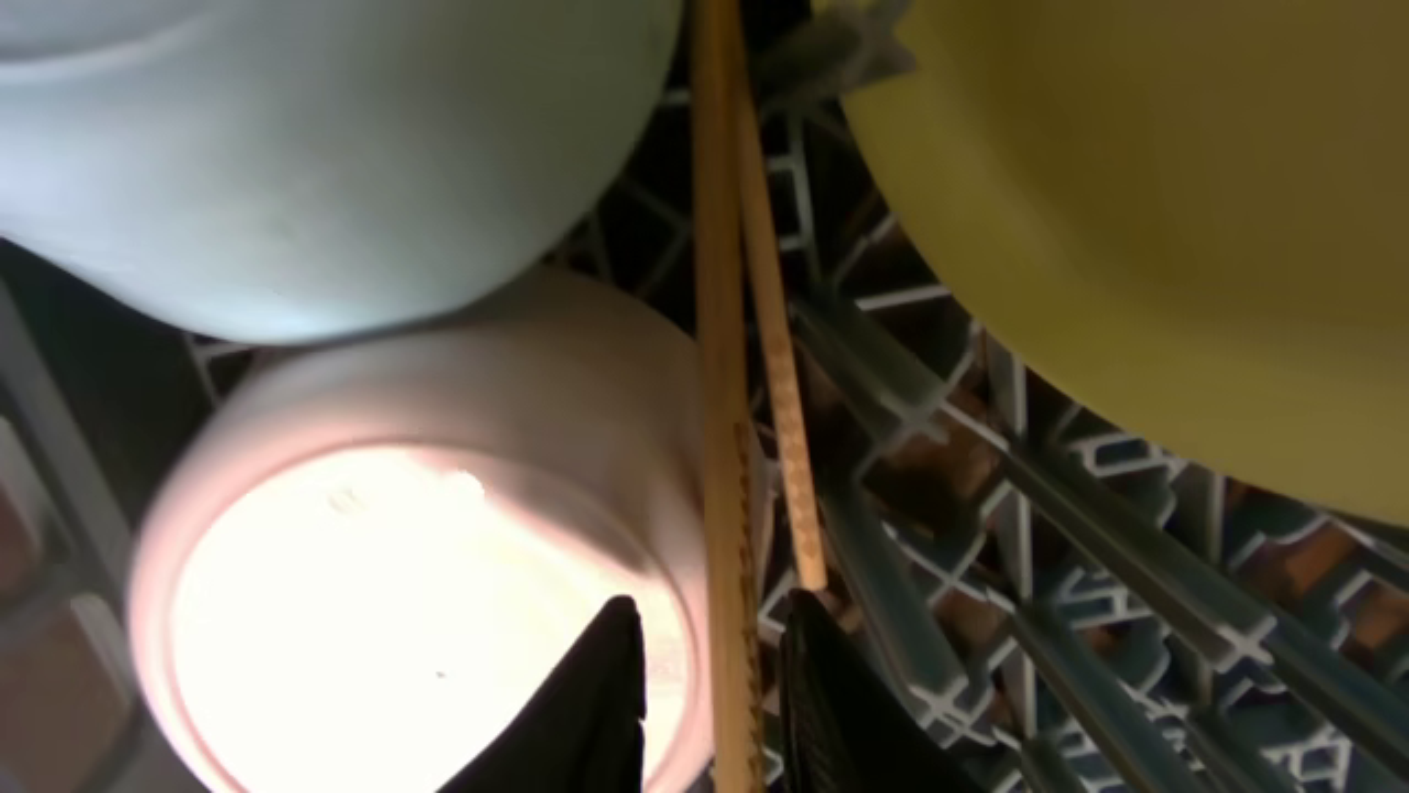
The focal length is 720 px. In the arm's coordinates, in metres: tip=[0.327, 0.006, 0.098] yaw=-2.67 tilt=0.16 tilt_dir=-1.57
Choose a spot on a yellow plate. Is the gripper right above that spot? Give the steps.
Yellow plate: pixel (1137, 155)
Going straight down, the gripper lands at: (690, 593)
Gap right in the image ≈ 0.069 m
Gap up in the image ≈ 0.066 m
Image right, in the arm's axes = (cos(yaw), sin(yaw)) = (cos(-2.67), sin(-2.67)) = (-0.891, -0.454)
Image up, in the arm's axes = (-sin(yaw), cos(yaw)) = (0.454, -0.891)
Move = gap right × image right + gap up × image up = 0.069 × (-0.891, -0.454) + 0.066 × (0.454, -0.891) = (-0.032, -0.090) m
Goal = tip + move = (0.327, 0.006) + (-0.032, -0.090) = (0.295, -0.084) m
Distance to move = √((-0.032)² + (-0.090)²) = 0.096 m
Lined up (within 0.02 m)? 0.096 ≥ 0.02, so no
